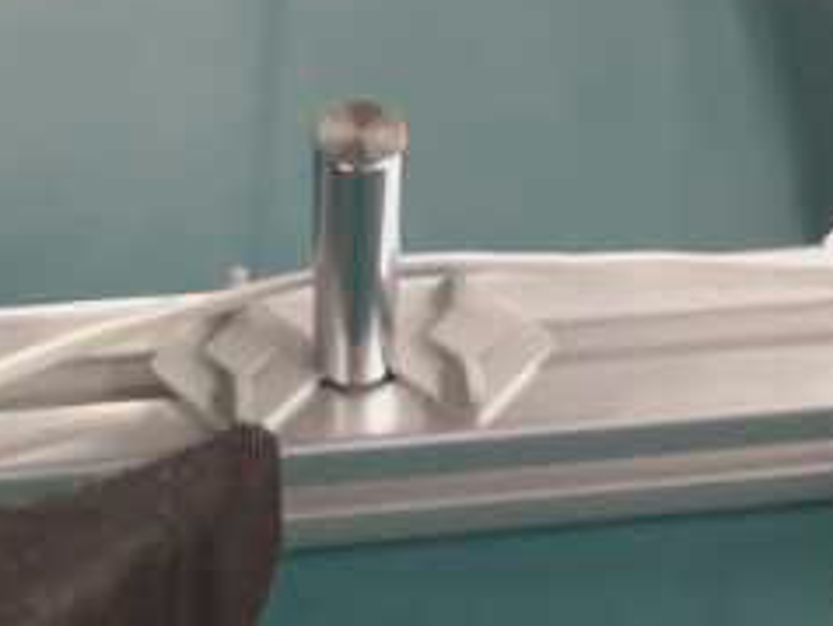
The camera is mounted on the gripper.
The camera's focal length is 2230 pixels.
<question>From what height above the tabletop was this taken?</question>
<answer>30.7 centimeters</answer>
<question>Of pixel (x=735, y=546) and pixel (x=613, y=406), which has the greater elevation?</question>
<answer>pixel (x=613, y=406)</answer>
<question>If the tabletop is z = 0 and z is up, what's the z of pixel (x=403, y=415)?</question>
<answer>3.0 centimeters</answer>
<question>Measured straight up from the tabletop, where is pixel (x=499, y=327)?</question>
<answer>3.4 centimeters</answer>
